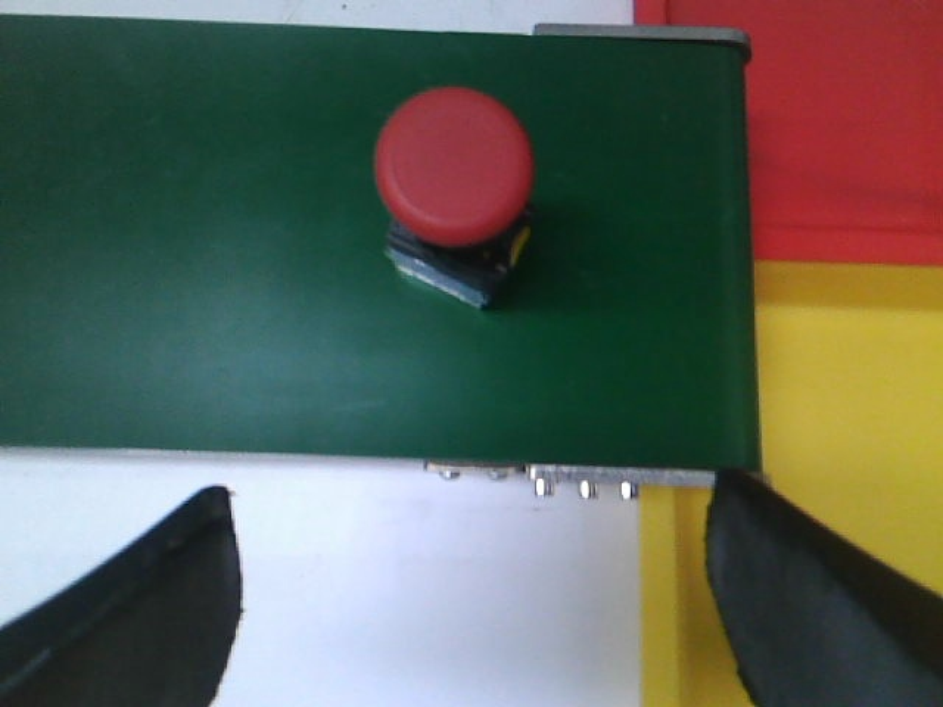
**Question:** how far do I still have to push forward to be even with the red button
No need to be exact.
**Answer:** 82 millimetres.

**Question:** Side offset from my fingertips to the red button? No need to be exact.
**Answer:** Left by 7 millimetres.

